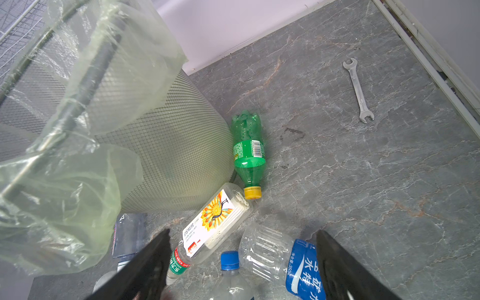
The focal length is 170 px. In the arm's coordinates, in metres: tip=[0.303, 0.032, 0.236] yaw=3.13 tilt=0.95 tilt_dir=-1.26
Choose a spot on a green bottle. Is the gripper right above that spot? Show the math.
Green bottle: at (249, 152)
Spot straight below the gripper: (295, 228)
Offset right in the image ≈ -0.058 m
Offset up in the image ≈ 0.119 m
Image right, in the arm's axes = (cos(yaw), sin(yaw)) = (cos(3.13), sin(3.13)) = (-1.000, 0.012)
Image up, in the arm's axes = (-sin(yaw), cos(yaw)) = (-0.012, -1.000)
Move = offset right · image right + offset up · image up = -0.058 · (-1.000, 0.012) + 0.119 · (-0.012, -1.000) = (0.057, -0.120) m
Goal = tip + move = (0.303, 0.032) + (0.057, -0.120) = (0.360, -0.088) m
Distance to move = √(0.057² + (-0.120)²) = 0.133 m
Lined up (within 0.02 m)? 0.133 ≥ 0.02, so no
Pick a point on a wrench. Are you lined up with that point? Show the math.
Wrench: at (350, 67)
Spot straight below the gripper: (295, 228)
Offset right in the image ≈ 0.144 m
Offset up in the image ≈ 0.276 m
Image right, in the arm's axes = (cos(yaw), sin(yaw)) = (cos(3.13), sin(3.13)) = (-1.000, 0.012)
Image up, in the arm's axes = (-sin(yaw), cos(yaw)) = (-0.012, -1.000)
Move = offset right · image right + offset up · image up = 0.144 · (-1.000, 0.012) + 0.276 · (-0.012, -1.000) = (-0.147, -0.274) m
Goal = tip + move = (0.303, 0.032) + (-0.147, -0.274) = (0.156, -0.242) m
Distance to move = √((-0.147)² + (-0.274)²) = 0.311 m
Lined up (within 0.02 m)? 0.311 ≥ 0.02, so no
